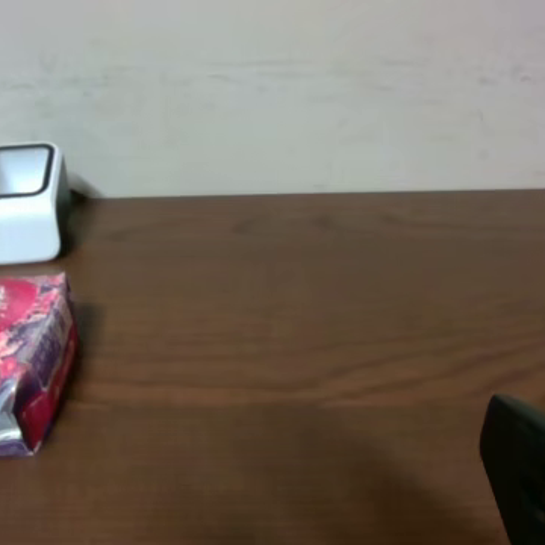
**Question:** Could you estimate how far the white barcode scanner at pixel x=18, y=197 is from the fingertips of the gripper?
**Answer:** The gap is 42.9 cm.

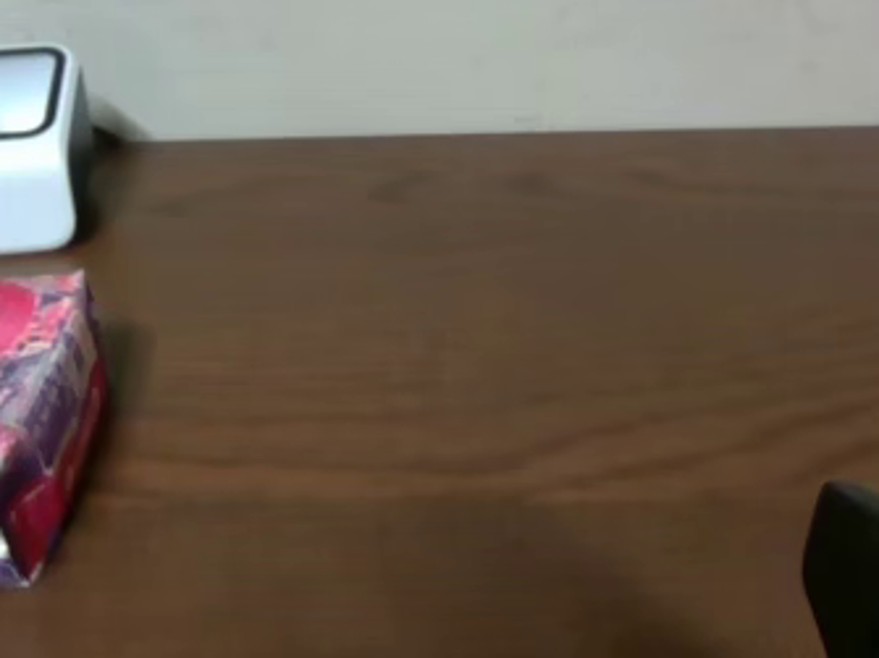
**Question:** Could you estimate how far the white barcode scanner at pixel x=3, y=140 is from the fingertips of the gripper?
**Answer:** The gap is 43.0 cm.

